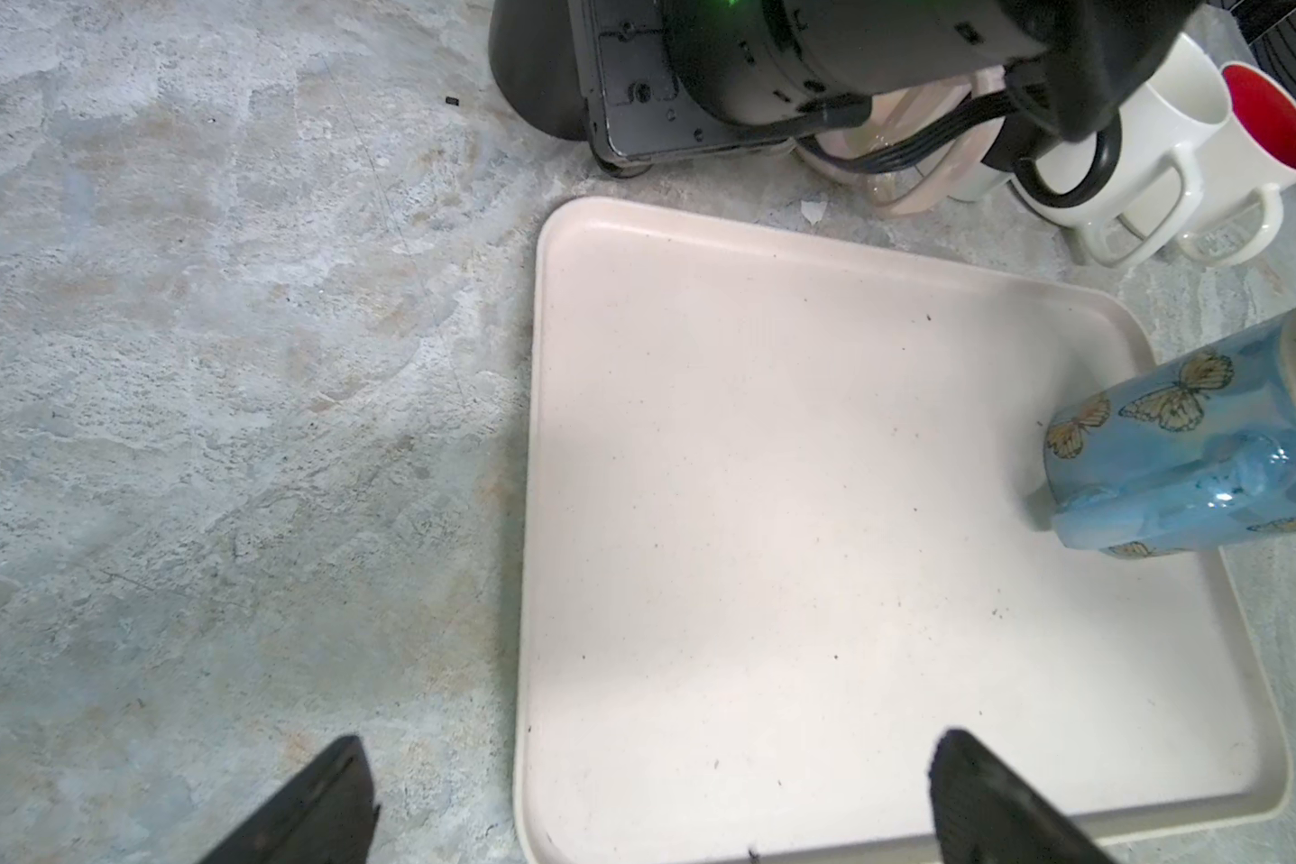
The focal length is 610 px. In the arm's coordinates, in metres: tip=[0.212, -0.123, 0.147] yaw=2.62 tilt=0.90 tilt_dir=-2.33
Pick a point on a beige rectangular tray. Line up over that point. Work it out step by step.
Beige rectangular tray: pixel (731, 512)
Where the gripper would land: (538, 711)
Error right in the image ≈ 0.080 m
Error up in the image ≈ 0.074 m
Image right, in the arm's axes = (cos(yaw), sin(yaw)) = (cos(2.62), sin(2.62)) = (-0.867, 0.498)
Image up, in the arm's axes = (-sin(yaw), cos(yaw)) = (-0.498, -0.867)
Move = error right × image right + error up × image up = 0.080 × (-0.867, 0.498) + 0.074 × (-0.498, -0.867) = (-0.106, -0.024) m
New position = tip + move = (0.212, -0.123) + (-0.106, -0.024) = (0.106, -0.147) m
Length of the move = √((-0.106)² + (-0.024)²) = 0.109 m
Lined up already (within 0.02 m)? 0.109 ≥ 0.02, so no
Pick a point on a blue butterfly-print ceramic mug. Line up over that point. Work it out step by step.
Blue butterfly-print ceramic mug: pixel (1230, 436)
Where the gripper would land: (538, 711)
Error right in the image ≈ 0.270 m
Error up in the image ≈ 0.095 m
Image right, in the arm's axes = (cos(yaw), sin(yaw)) = (cos(2.62), sin(2.62)) = (-0.867, 0.498)
Image up, in the arm's axes = (-sin(yaw), cos(yaw)) = (-0.498, -0.867)
Move = error right × image right + error up × image up = 0.270 × (-0.867, 0.498) + 0.095 × (-0.498, -0.867) = (-0.281, 0.052) m
New position = tip + move = (0.212, -0.123) + (-0.281, 0.052) = (-0.069, -0.071) m
Length of the move = √((-0.281)² + 0.052²) = 0.286 m
Lined up already (within 0.02 m)? 0.286 ≥ 0.02, so no
